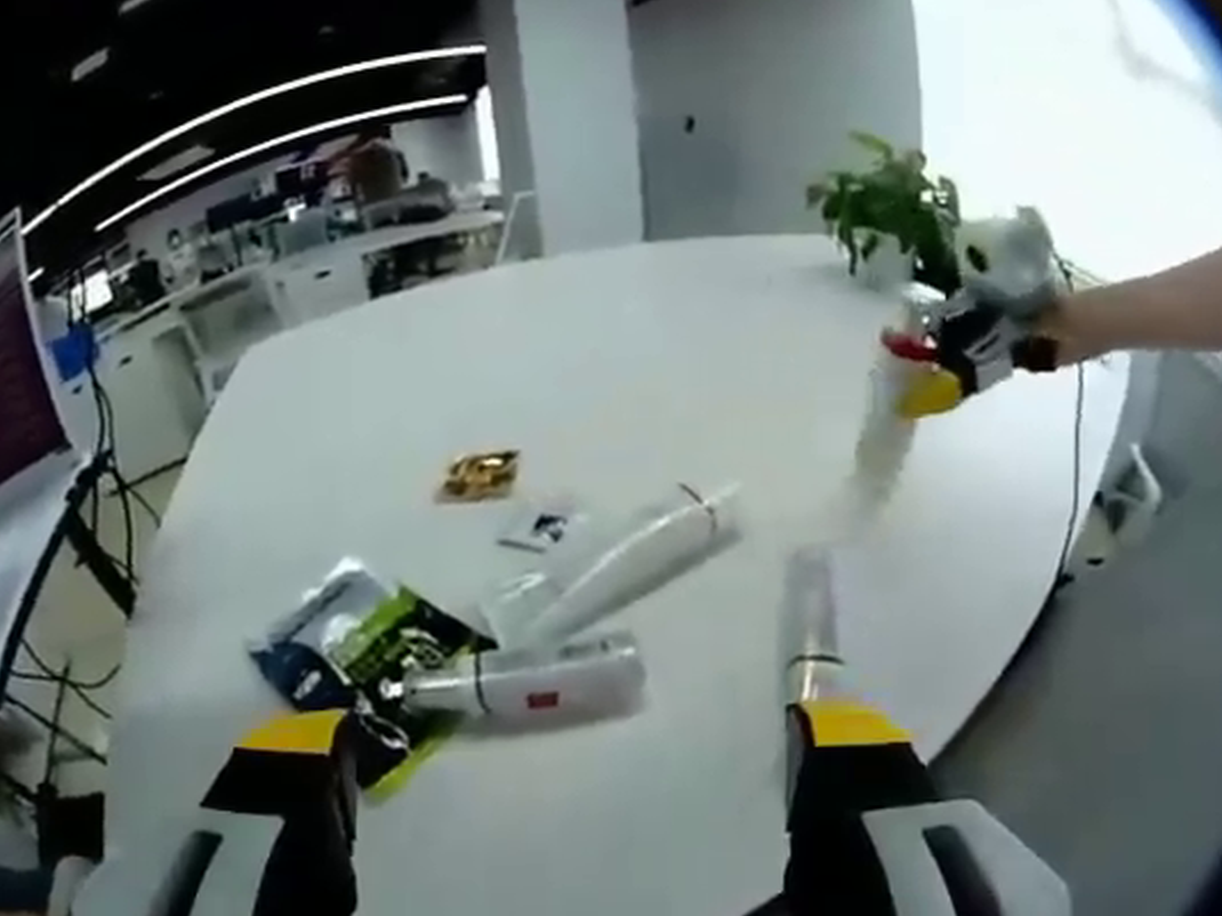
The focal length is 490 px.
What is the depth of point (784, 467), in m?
0.38
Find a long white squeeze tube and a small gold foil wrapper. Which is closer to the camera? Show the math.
Long white squeeze tube: at (620, 572), depth ≈ 30.7 cm
Small gold foil wrapper: at (478, 476), depth ≈ 41.0 cm
Compare the depths: 30.7 < 41.0
Closer: long white squeeze tube
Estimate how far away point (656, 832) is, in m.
0.18
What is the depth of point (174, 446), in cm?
189.8
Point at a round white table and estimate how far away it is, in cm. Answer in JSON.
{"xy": [745, 400], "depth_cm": 47.4}
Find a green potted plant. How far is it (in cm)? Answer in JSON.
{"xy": [887, 199], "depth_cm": 69.0}
